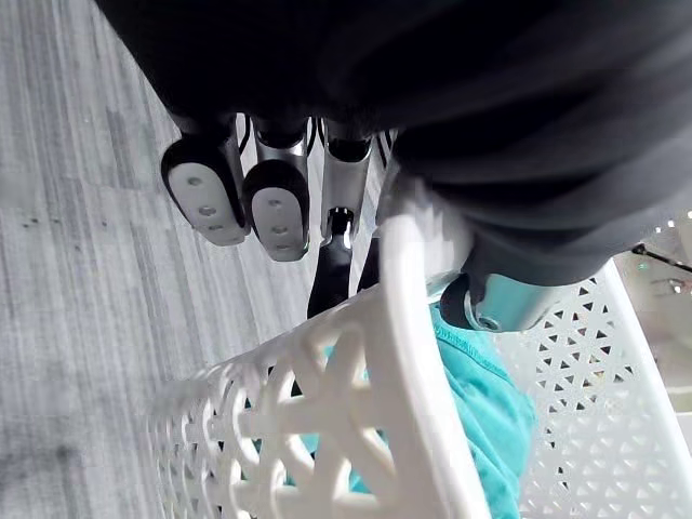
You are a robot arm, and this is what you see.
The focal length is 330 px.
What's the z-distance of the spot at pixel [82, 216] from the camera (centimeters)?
56.4
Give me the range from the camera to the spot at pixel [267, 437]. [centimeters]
9.1
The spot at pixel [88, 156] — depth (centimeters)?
60.2
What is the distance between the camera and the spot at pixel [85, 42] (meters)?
0.657
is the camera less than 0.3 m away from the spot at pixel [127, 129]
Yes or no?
no
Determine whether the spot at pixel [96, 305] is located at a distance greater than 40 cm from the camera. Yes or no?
yes
